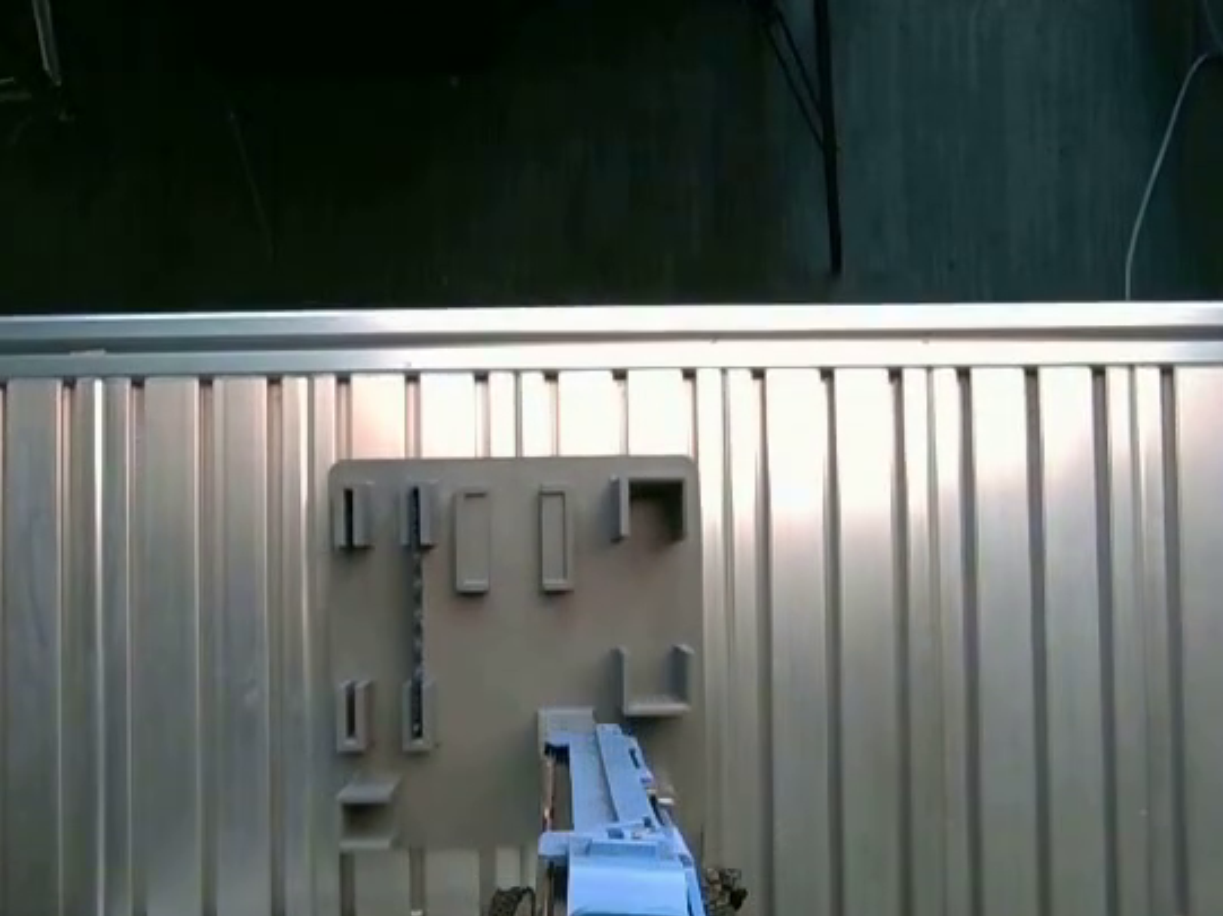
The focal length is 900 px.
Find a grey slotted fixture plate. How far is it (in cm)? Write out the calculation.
Position in the image: (559, 564)
Opposite edges: (510, 461), (518, 845)
Size in the image = √((518 − 510)² + (845 − 461)²) = 384 px
Actual size ≈ 21.5 cm
Depth = focal length × actual size ÷ size in the image = 900 × 21.5 ÷ 384 = 50.4 cm
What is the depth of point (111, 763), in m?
0.506
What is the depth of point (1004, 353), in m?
0.515
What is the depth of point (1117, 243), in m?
1.328
